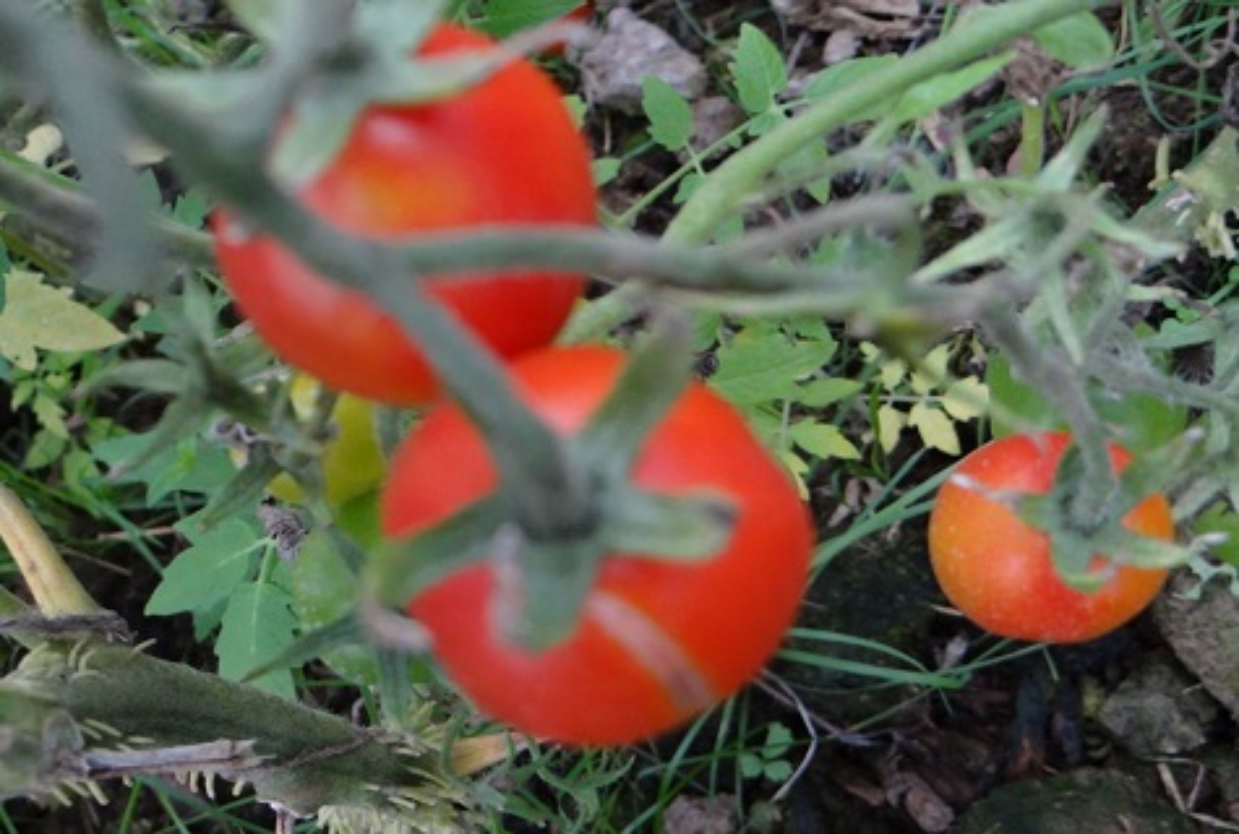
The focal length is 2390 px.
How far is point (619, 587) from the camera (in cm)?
23.3
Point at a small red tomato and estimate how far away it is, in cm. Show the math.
Position in the image: (632, 598)
Edge pixels: (387, 525), (799, 598)
Apparent size = √((799 - 387)² + (598 - 525)²) = 418 px
Physical size ≈ 4.2 cm
Depth = focal length × physical size / apparent size = 2390 × 4.2 / 418 = 24.0 cm
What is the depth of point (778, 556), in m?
0.239
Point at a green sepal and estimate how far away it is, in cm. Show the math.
Position in the image: (669, 525)
Edge pixels: (601, 530), (734, 525)
Apparent size = √((734 - 601)² + (530 - 525)²) = 133 px
Physical size ≈ 1.2 cm
Depth = focal length × physical size / apparent size = 2390 × 1.2 / 133 = 21.6 cm
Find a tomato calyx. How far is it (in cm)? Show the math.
Position in the image: (575, 527)
Edge pixels: (389, 605), (689, 373)
Apparent size = √((689 - 389)² + (605 - 373)²) = 379 px
Physical size ≈ 3.6 cm
Depth = focal length × physical size / apparent size = 2390 × 3.6 / 379 = 22.7 cm
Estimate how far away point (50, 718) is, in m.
0.327
